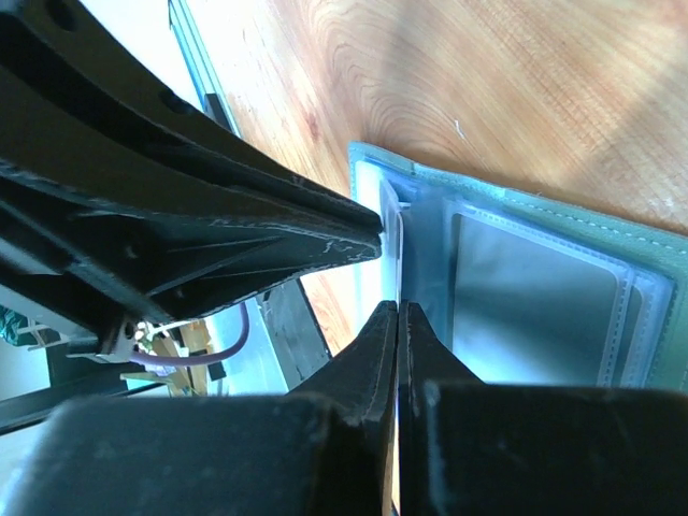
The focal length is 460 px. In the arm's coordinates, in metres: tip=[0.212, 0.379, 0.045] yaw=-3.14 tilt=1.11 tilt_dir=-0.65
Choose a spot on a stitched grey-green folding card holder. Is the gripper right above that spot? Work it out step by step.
Stitched grey-green folding card holder: pixel (672, 258)
Spot straight below the gripper: (449, 293)
Gap right in the picture ≈ 0.073 m
Gap up in the picture ≈ 0.032 m
Picture right, in the arm's axes = (cos(yaw), sin(yaw)) = (cos(-3.14), sin(-3.14)) = (-1.000, -0.002)
Picture up, in the arm's axes = (-sin(yaw), cos(yaw)) = (0.002, -1.000)
Move = gap right × picture right + gap up × picture up = 0.073 × (-1.000, -0.002) + 0.032 × (0.002, -1.000) = (-0.073, -0.032) m
New position = tip + move = (0.212, 0.379) + (-0.073, -0.032) = (0.139, 0.347) m
Distance to move = √((-0.073)² + (-0.032)²) = 0.080 m
Lined up (within 0.02 m)? 0.080 ≥ 0.02, so no
